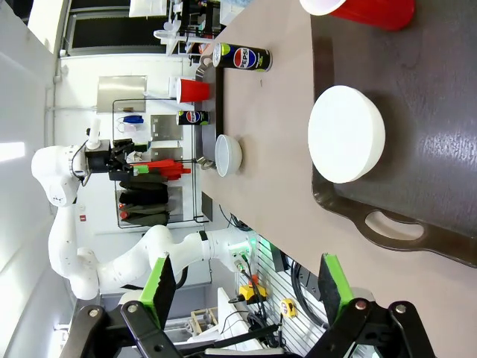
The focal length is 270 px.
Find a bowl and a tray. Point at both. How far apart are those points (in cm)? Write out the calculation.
Bowl: at (227, 148), depth ~ 72.0 cm
Tray: at (416, 71), depth ~ 23.0 cm
Gap in the image plane ~ 22.4 cm
Depth gap = 72.0 - 23.0 = 49.0 cm
Straight-line distance = sqrt(gap in the image plane**2 + depth gap**2) = sqrt(22.4**2 + 49.0**2) = 53.9 cm
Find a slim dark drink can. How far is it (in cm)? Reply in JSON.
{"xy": [231, 56], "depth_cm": 48.5}
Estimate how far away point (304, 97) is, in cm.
43.3
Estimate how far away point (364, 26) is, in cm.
28.5
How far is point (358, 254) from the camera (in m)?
0.339
